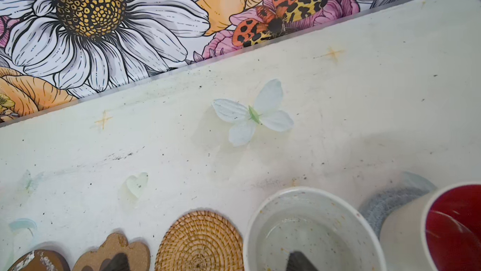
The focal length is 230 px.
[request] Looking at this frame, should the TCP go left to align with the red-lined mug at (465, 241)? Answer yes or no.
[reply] no
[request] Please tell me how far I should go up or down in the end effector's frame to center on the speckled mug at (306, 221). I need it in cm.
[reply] down 10.2 cm
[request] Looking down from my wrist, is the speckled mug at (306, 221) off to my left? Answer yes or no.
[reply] no
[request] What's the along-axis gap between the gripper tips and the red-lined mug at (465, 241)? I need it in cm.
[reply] 8.2 cm
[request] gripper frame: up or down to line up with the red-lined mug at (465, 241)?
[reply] down
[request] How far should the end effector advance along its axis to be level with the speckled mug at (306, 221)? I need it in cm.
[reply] 11.6 cm
